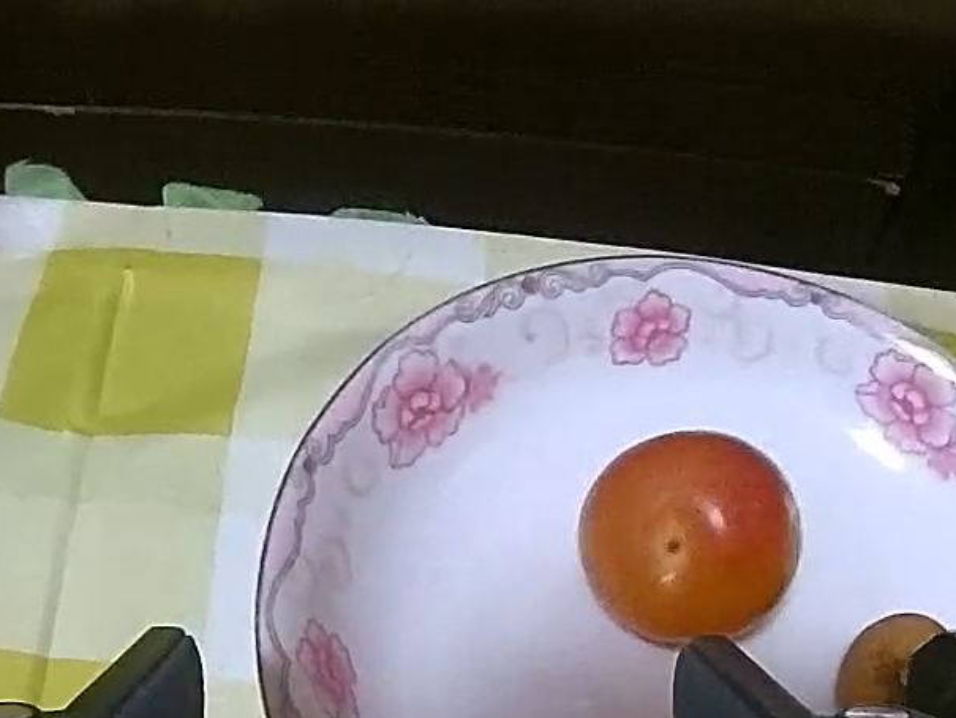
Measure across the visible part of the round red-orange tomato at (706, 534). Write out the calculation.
Physical size ≈ 4.4 cm
Endpoints: (580, 555), (798, 520)
Apparent size = √((798 - 580)² + (555 - 520)²) = 221 px
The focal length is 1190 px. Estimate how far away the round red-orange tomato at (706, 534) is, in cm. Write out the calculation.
Depth = focal length × physical size / apparent size = 1190 × 4.4 / 221 = 23.7 cm
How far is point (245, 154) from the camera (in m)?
0.358
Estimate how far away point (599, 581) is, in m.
0.234
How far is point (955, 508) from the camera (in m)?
0.257
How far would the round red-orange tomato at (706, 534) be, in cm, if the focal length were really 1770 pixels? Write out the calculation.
Depth = focal length × physical size / apparent size = 1770 × 4.4 / 221 = 35.2 cm
